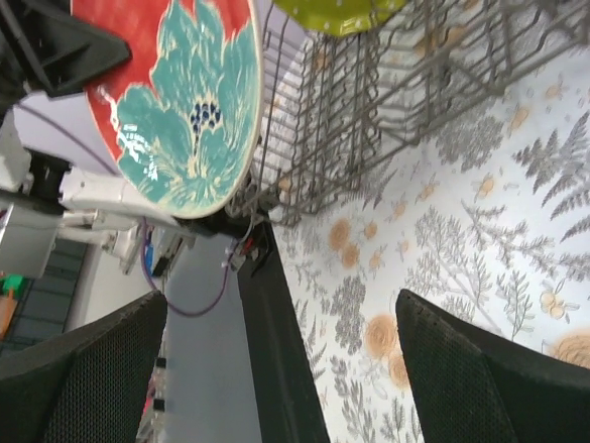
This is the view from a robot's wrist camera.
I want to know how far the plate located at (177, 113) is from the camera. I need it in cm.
30.3
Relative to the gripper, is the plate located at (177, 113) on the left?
Yep.
